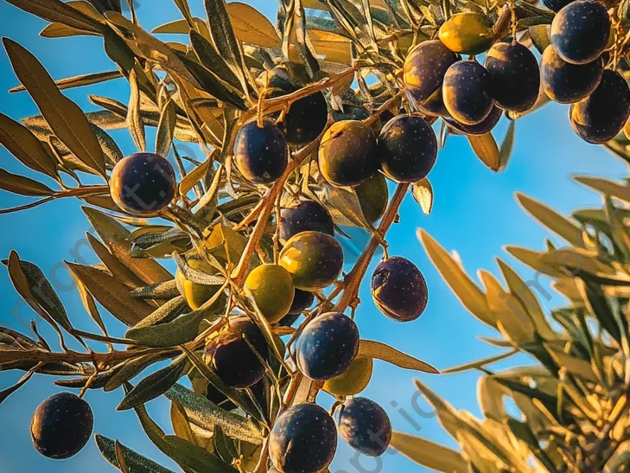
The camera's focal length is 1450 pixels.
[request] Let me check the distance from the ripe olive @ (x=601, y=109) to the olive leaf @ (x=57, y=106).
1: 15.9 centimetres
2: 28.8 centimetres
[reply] 1
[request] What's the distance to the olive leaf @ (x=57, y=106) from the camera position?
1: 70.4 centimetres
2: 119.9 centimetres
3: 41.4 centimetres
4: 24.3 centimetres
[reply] 3
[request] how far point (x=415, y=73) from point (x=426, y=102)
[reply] 0.9 centimetres
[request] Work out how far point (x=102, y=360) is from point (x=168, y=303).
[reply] 2.4 centimetres
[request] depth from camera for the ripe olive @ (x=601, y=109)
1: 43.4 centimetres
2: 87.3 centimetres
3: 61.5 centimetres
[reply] 1
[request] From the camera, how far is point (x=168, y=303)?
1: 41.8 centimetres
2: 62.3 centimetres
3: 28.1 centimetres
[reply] 1
